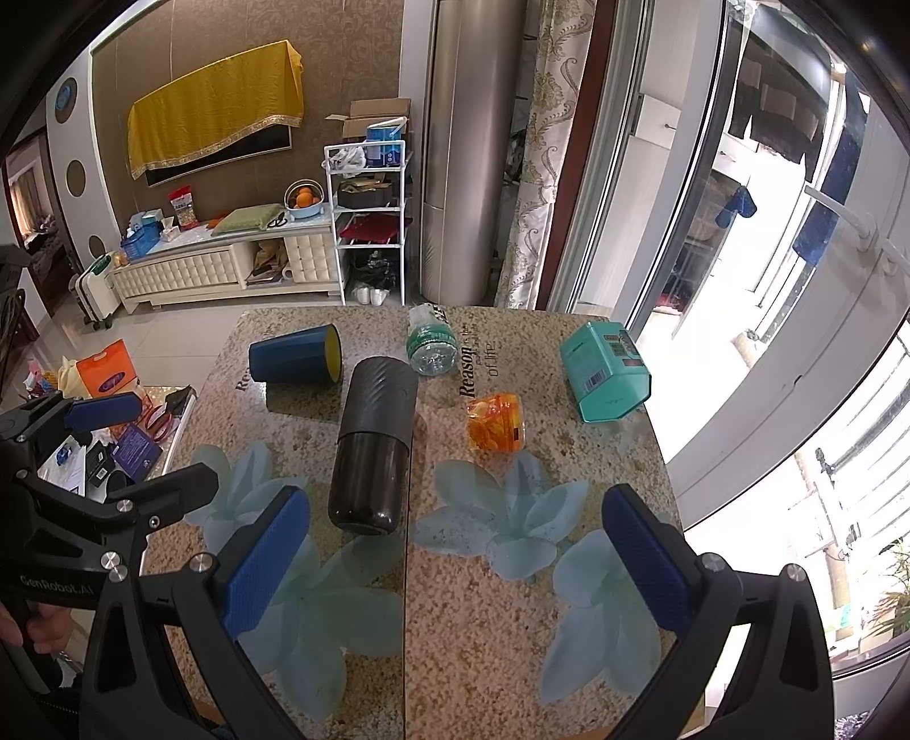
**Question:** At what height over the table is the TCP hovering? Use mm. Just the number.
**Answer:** 232

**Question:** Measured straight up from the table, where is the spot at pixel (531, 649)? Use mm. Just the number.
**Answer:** 0

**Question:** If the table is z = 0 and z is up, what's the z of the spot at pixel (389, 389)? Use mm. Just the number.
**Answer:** 76

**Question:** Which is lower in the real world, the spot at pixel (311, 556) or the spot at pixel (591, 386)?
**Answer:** spot at pixel (311, 556)

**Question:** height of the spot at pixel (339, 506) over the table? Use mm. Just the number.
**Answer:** 59

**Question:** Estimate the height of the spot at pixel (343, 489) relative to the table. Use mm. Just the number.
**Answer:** 63

